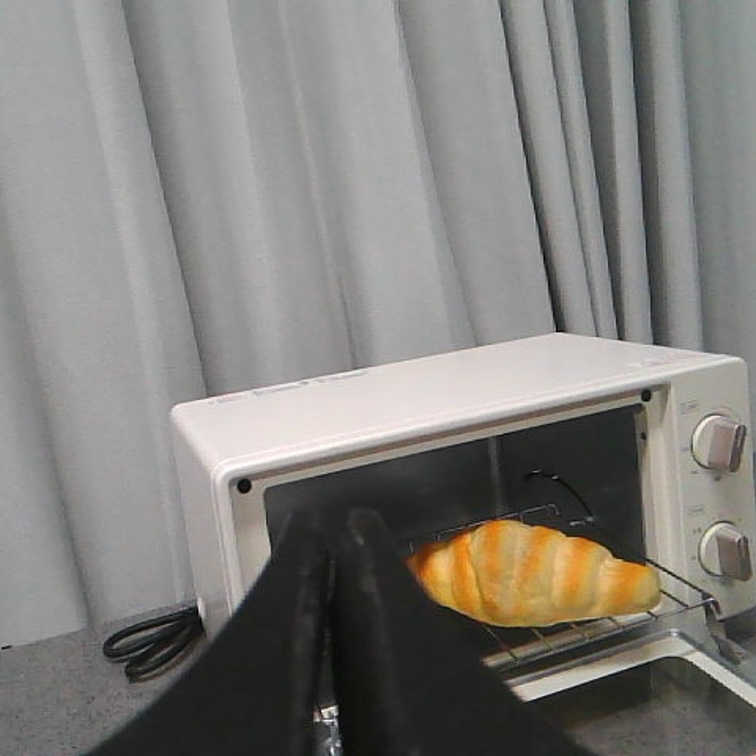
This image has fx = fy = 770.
The golden-brown ridged bread is located 366 millimeters from the end effector's fingertips.
